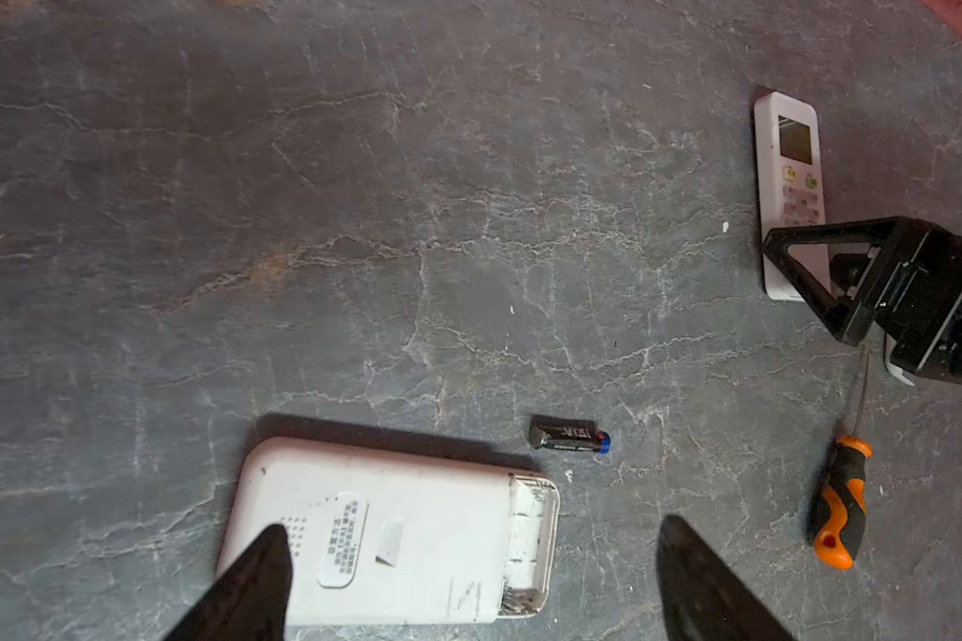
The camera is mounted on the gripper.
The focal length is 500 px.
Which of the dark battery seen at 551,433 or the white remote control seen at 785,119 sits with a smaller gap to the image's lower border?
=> The dark battery.
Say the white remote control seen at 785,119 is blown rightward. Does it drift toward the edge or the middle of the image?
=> The edge.
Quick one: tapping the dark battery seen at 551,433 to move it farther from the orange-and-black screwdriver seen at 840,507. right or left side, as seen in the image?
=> Right.
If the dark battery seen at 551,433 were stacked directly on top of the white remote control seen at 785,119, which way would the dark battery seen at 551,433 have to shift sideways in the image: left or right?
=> Right.
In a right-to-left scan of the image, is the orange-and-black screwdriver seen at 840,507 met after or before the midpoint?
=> Before.
